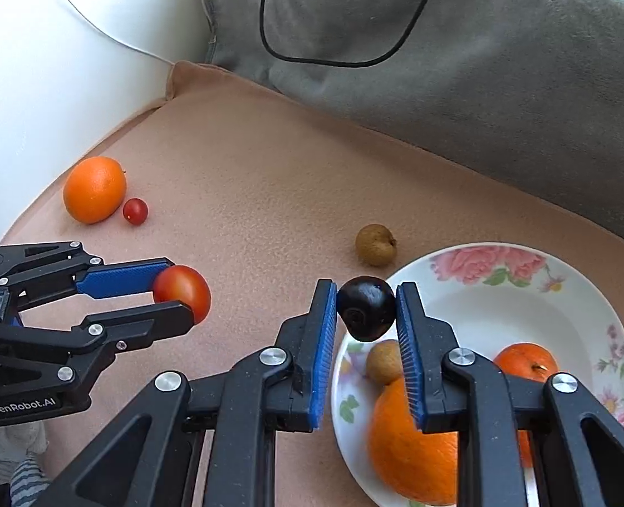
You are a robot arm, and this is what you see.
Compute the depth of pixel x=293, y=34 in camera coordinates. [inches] Around 11.1 in.
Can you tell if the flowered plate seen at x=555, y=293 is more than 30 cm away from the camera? no
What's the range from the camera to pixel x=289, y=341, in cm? The depth is 9.4 cm.
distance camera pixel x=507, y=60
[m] Maybe 0.156 m.
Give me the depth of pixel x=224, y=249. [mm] Around 271 mm.
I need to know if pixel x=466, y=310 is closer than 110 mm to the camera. no
